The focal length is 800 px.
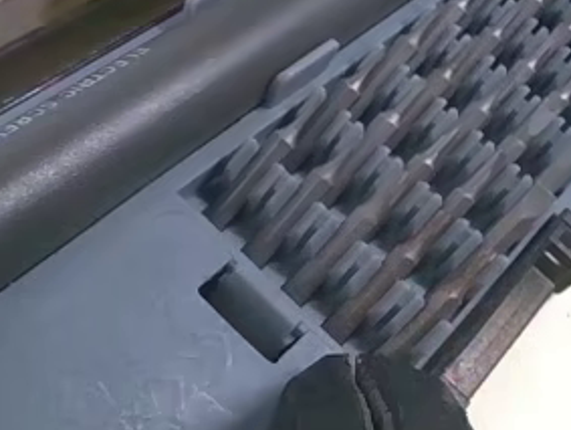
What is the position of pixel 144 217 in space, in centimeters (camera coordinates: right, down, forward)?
(-2.2, 0.1, 12.3)

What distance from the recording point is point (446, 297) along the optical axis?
139 millimetres

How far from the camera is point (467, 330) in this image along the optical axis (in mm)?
141

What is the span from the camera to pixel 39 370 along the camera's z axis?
101mm

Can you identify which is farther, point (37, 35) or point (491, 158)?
point (491, 158)

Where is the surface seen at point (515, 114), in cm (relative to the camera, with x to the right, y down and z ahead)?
(4.8, -2.1, 17.0)

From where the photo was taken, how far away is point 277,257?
128mm

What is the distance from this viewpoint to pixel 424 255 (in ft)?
0.466

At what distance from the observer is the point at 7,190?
115 mm

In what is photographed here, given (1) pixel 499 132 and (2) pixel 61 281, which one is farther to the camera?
(1) pixel 499 132

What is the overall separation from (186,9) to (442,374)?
0.082 meters

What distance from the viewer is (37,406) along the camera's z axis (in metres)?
0.098

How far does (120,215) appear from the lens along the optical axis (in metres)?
0.122

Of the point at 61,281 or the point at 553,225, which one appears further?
the point at 553,225

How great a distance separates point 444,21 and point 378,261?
66mm

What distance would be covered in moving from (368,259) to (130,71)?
51 millimetres

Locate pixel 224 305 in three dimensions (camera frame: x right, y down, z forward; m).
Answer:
(-0.009, 0.014, 0.118)

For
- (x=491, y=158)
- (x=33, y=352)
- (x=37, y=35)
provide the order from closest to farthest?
(x=33, y=352) < (x=37, y=35) < (x=491, y=158)

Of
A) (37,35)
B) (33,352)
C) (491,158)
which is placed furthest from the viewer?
(491,158)

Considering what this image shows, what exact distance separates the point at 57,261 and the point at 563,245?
3.93 inches

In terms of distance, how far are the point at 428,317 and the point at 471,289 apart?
0.013 meters

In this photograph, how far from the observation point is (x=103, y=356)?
0.345ft

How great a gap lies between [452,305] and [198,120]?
5.4cm
